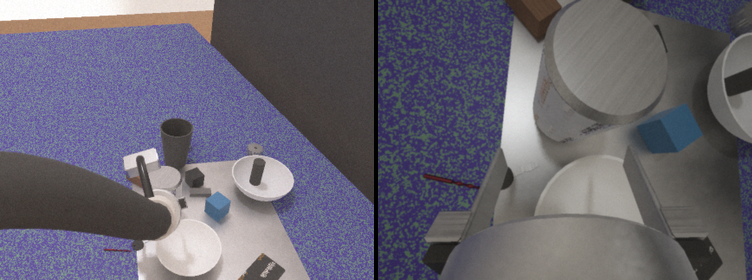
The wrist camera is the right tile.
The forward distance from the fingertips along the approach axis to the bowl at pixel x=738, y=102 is 0.151 m.
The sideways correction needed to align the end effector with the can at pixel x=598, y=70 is 0.017 m right.
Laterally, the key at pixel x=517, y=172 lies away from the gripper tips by 0.048 m left.
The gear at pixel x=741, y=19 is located 0.357 m from the end effector's fingertips.
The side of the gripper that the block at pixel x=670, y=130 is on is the right.
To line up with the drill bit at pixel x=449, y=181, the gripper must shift left.
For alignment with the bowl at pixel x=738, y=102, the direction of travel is right.
